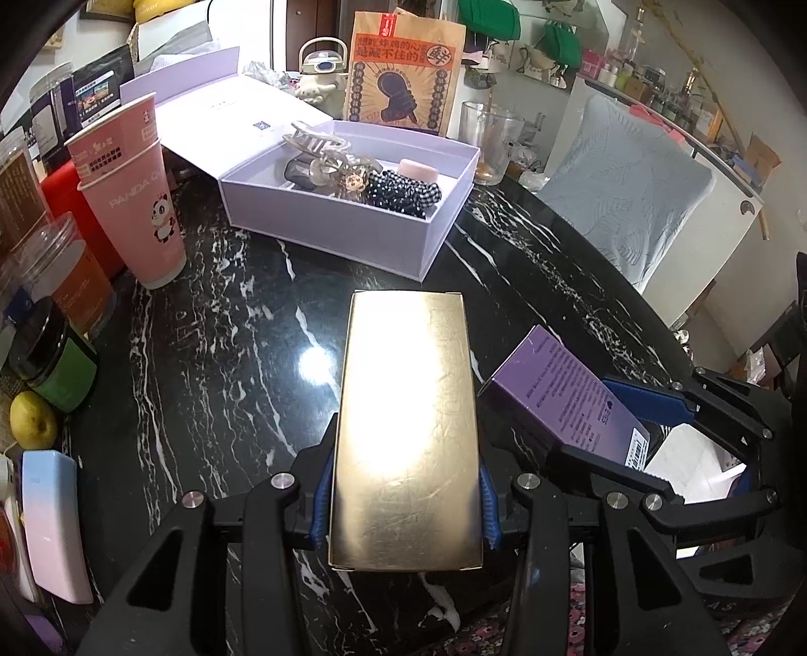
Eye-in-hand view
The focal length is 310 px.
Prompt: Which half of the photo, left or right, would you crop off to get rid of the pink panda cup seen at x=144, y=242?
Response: left

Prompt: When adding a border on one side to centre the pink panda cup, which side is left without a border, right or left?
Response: right

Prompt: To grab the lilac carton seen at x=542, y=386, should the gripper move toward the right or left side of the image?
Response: right

